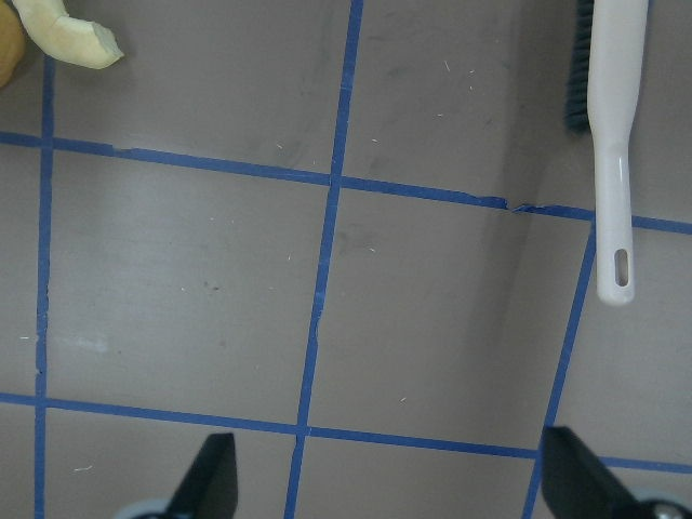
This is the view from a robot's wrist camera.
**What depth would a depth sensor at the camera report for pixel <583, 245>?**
About 45.3 centimetres

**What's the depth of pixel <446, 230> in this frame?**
About 44.6 centimetres

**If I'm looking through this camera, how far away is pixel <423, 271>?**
About 45.3 centimetres

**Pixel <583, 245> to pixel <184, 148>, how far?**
About 36.1 centimetres

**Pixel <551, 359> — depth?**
About 47.5 centimetres

